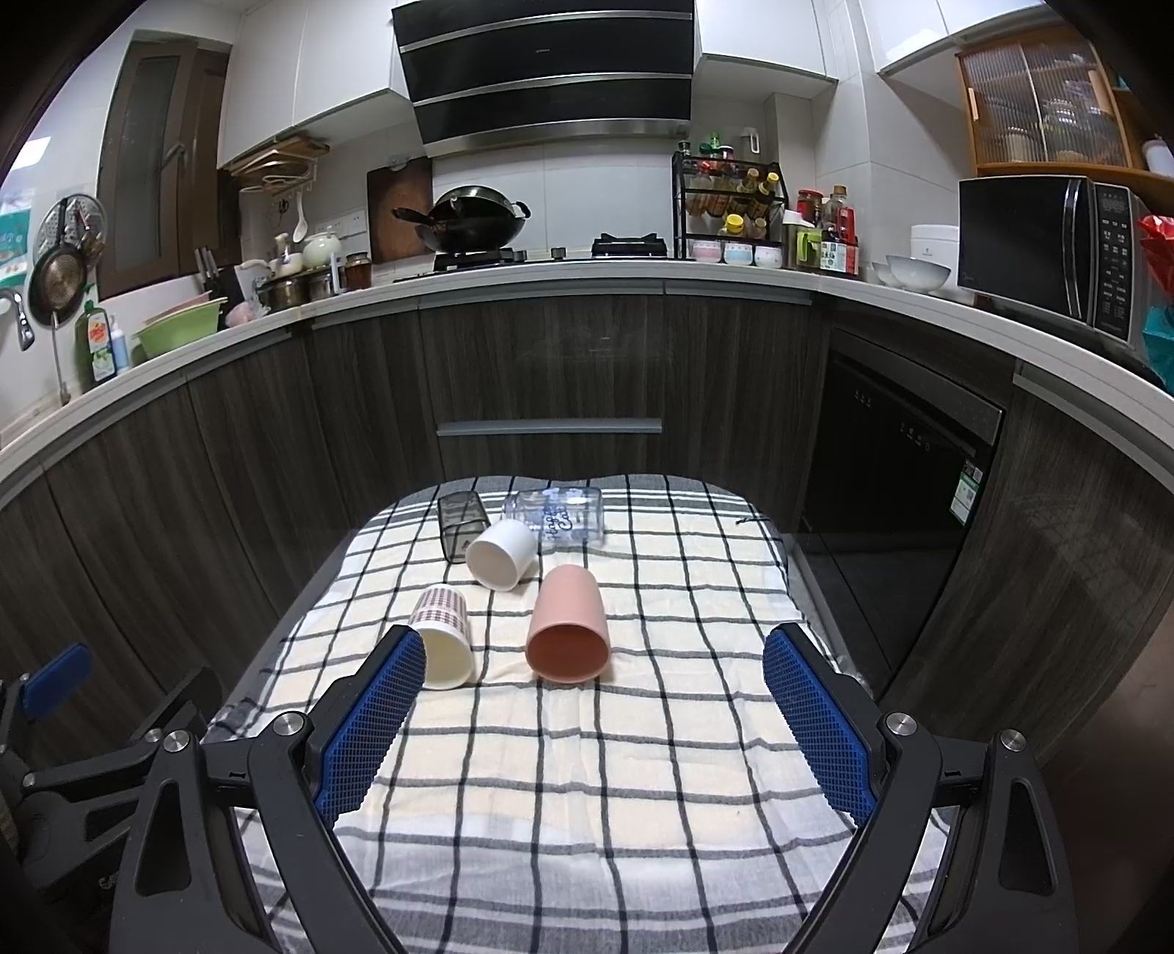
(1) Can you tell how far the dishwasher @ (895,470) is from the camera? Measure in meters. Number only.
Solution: 0.684
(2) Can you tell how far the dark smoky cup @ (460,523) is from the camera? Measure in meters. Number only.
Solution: 0.536
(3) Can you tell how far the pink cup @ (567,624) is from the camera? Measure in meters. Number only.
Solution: 0.362
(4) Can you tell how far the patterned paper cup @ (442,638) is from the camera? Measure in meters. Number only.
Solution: 0.360
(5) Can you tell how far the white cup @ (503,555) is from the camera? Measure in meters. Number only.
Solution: 0.479
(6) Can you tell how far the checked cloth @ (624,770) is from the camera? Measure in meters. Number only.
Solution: 0.310
